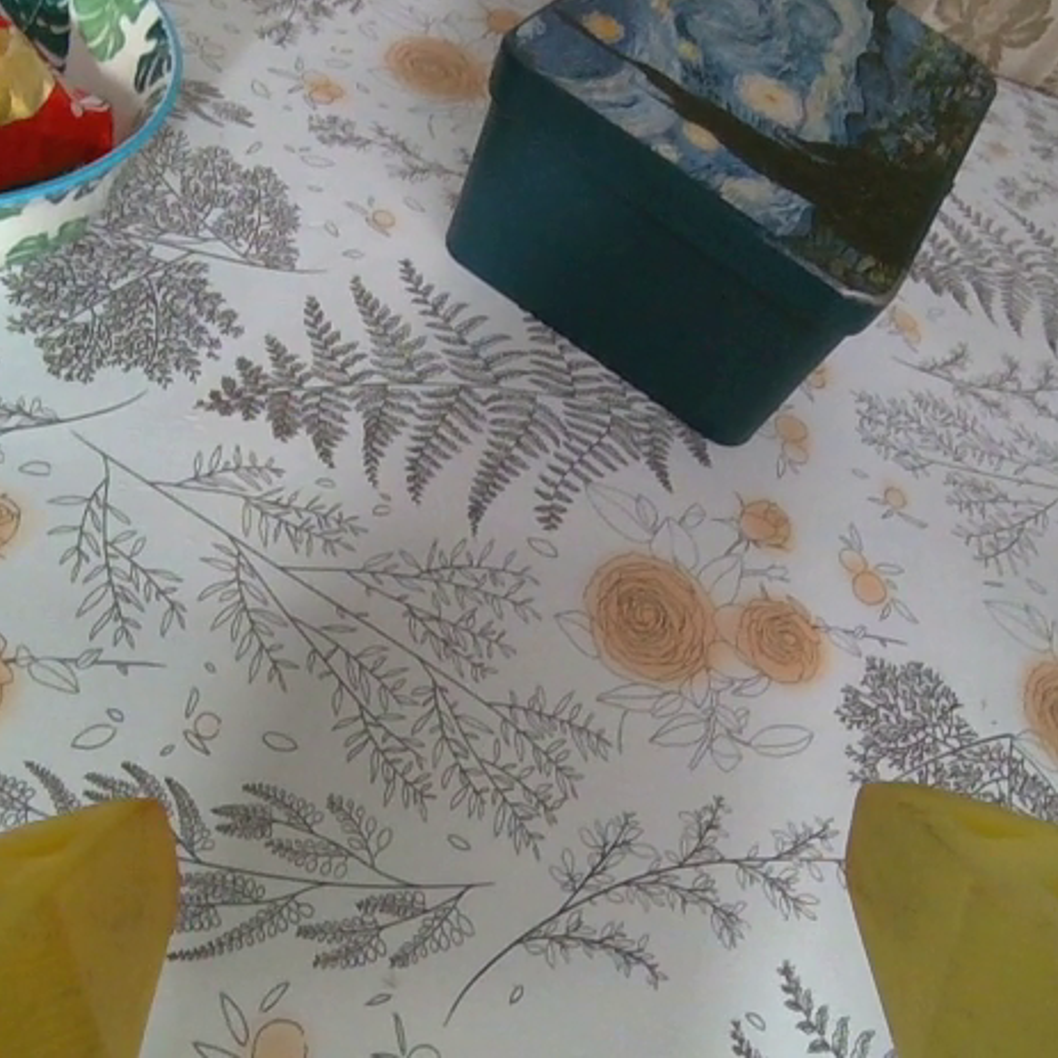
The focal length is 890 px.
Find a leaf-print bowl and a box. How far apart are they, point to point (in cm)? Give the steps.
Leaf-print bowl: at (87, 12), depth: about 24.8 cm
Box: at (723, 145), depth: about 24.8 cm
Offset across the image: about 18.2 cm
Depth offset = 24.8 - 24.8 = 0.0 cm
Straight-line distance = sqrt(offset across the image^2 + depth offset^2) = sqrt(18.2^2 + 0.0^2) = 18.2 cm
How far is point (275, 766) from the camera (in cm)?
20.2
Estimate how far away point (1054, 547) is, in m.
0.318
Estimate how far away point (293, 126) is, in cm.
31.2
